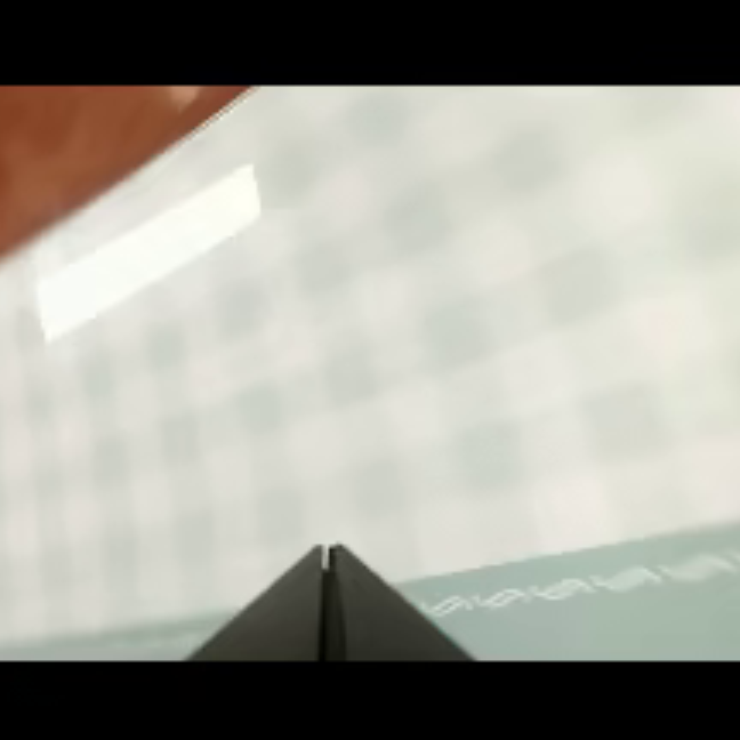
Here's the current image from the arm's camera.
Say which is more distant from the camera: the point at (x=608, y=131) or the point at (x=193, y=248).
The point at (x=193, y=248).
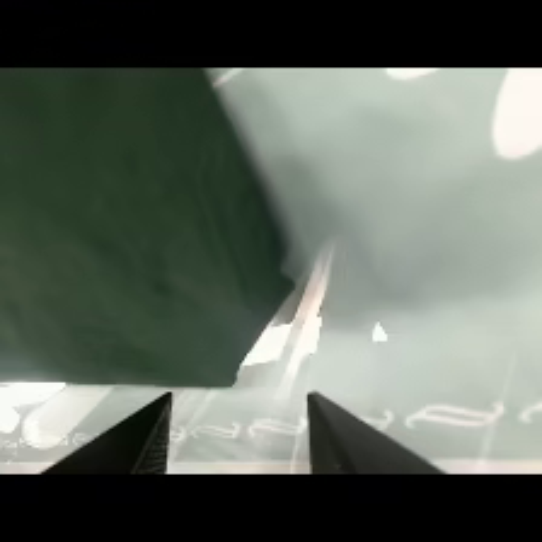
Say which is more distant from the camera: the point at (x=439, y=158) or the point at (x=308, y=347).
The point at (x=308, y=347).
